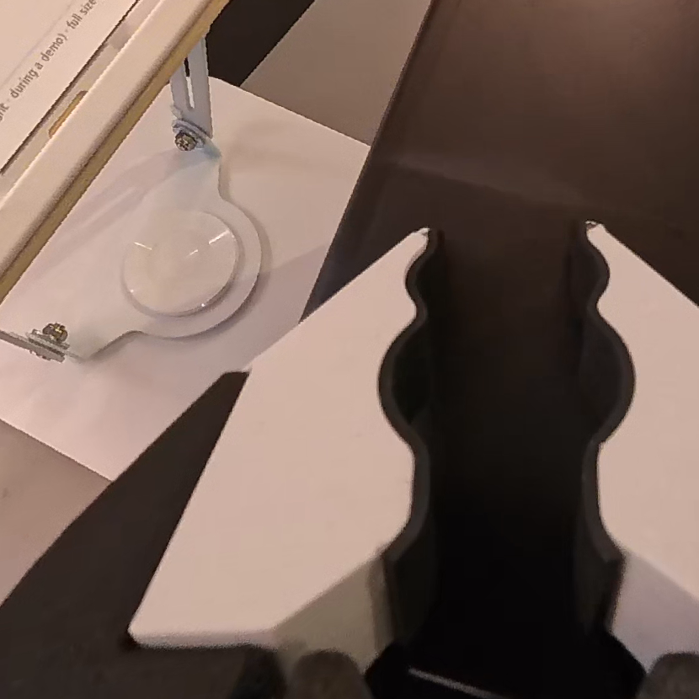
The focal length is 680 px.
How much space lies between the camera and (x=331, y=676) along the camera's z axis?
62 mm

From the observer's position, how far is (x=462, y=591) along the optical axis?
0.133m

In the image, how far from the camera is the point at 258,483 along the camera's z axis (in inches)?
3.26

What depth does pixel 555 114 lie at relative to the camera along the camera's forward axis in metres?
0.155

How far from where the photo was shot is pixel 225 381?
9.9 centimetres
